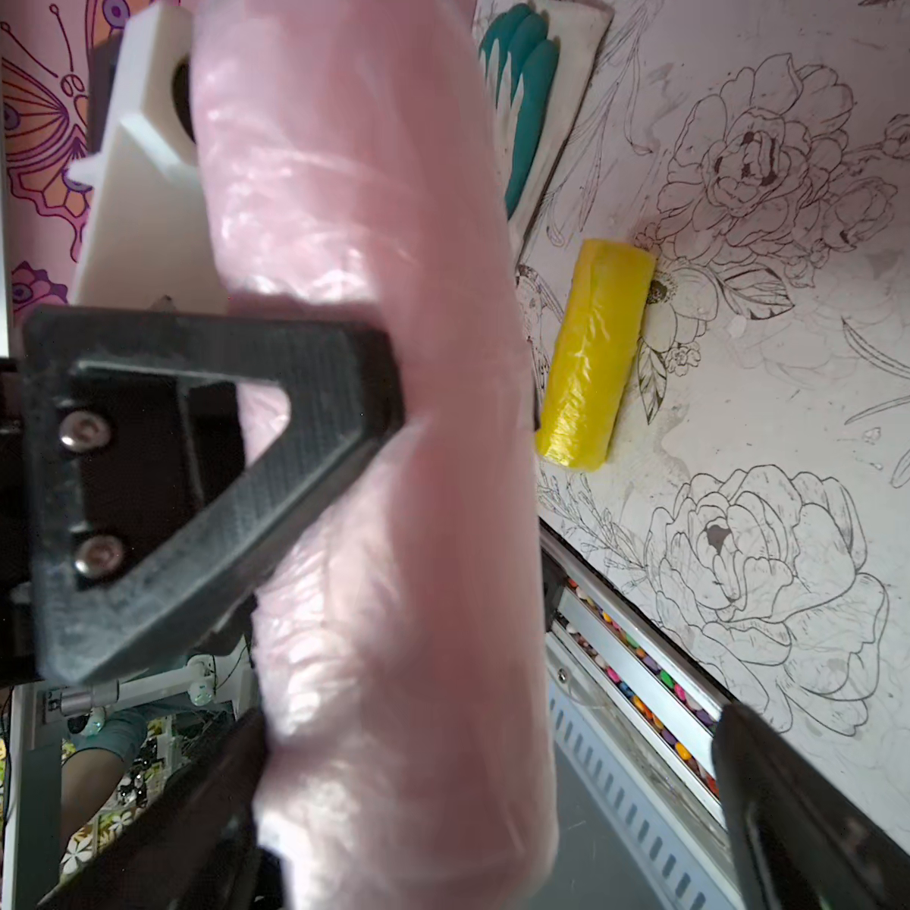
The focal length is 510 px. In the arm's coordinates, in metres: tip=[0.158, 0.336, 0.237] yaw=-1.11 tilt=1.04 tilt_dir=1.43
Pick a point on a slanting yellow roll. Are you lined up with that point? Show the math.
Slanting yellow roll: pixel (594, 339)
Where the gripper would land if lowered straight down: (496, 737)
Error right in the image ≈ -0.148 m (measured parallel to the ground, though from here the point appears right of the landing spot)
Error up in the image ≈ 0.126 m
Image right, in the arm's axes = (cos(yaw), sin(yaw)) = (cos(-1.11), sin(-1.11)) = (0.445, -0.896)
Image up, in the arm's axes = (-sin(yaw), cos(yaw)) = (0.896, 0.445)
Move = error right * image right + error up * image up = -0.148 * (0.445, -0.896) + 0.126 * (0.896, 0.445) = (0.047, 0.189) m
New position = tip + move = (0.158, 0.336) + (0.047, 0.189) = (0.205, 0.525) m
Distance to move = sqrt(0.047^2 + 0.189^2) = 0.195 m
Lined up (within 0.02 m)? 0.195 >= 0.02, so no
